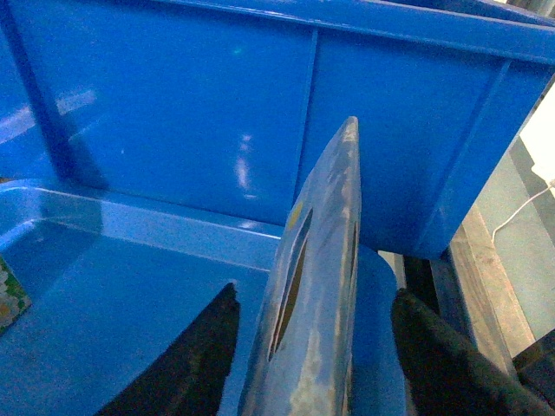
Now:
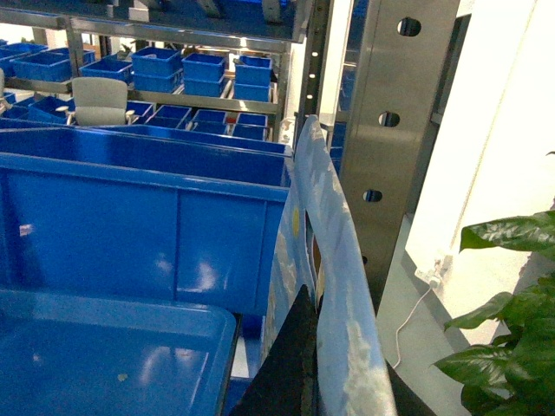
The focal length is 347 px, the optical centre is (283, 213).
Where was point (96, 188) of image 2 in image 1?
[163, 24]
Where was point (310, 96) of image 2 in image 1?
out of view
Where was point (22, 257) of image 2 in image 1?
[68, 146]
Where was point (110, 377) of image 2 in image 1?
hidden
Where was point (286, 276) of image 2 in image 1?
moved
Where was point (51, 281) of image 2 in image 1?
[113, 183]
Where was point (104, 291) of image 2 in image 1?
[188, 203]
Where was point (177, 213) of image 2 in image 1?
[314, 81]
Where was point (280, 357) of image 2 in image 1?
on the gripper
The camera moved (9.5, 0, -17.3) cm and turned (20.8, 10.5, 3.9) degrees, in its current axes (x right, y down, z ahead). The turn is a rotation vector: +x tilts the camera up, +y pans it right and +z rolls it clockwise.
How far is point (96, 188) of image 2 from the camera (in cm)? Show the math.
In image 1: (163, 24)
Lens distortion: small
Corrected for the turn = (163, 24) rotated by (-20.8, -10.5, -3.9) degrees = (97, 167)
Shift in y = 167 - 188 = -21 px
Pixels from centre = 167 - 213 = -46 px
Depth = (focal length · move down - pixels from centre · move ahead) / shift = (347 · 0 - (-46) · (-17.3)) / (-21) = (0 - 795.8) / (-21) = -795.8 / (-21) = 37.9 cm
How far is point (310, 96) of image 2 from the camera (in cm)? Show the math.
In image 1: out of view, so can't triangulate
Depth ≈ 83.0 cm
